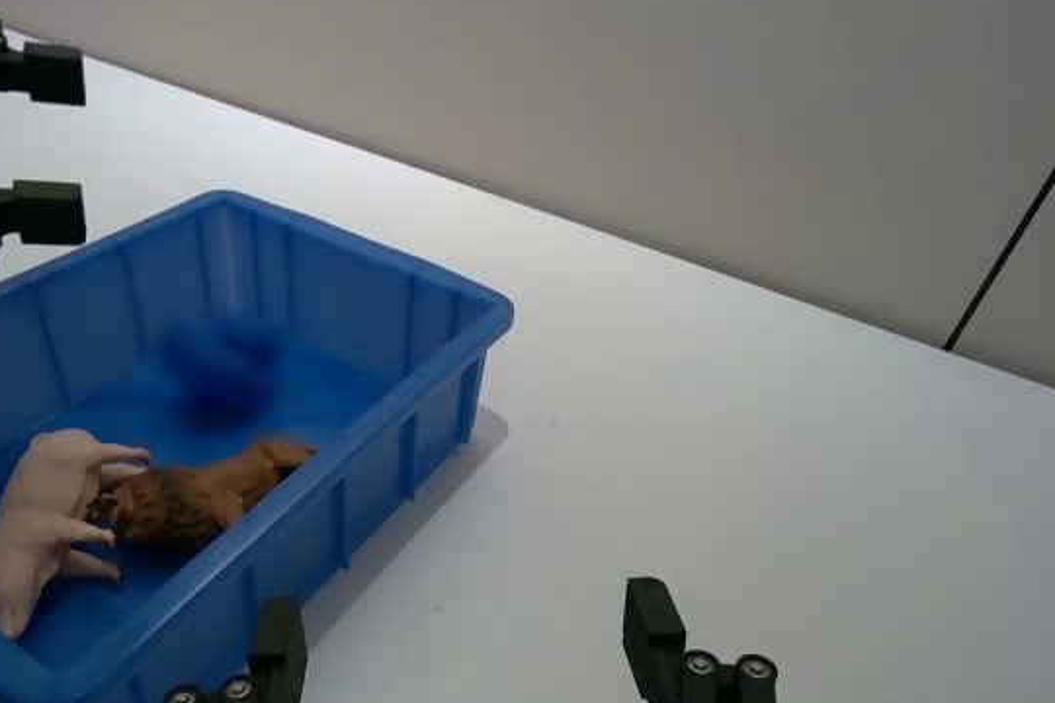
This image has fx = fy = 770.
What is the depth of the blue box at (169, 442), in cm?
31.5
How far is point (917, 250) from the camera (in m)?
0.47
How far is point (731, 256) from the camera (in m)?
0.53
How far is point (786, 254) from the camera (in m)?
0.51
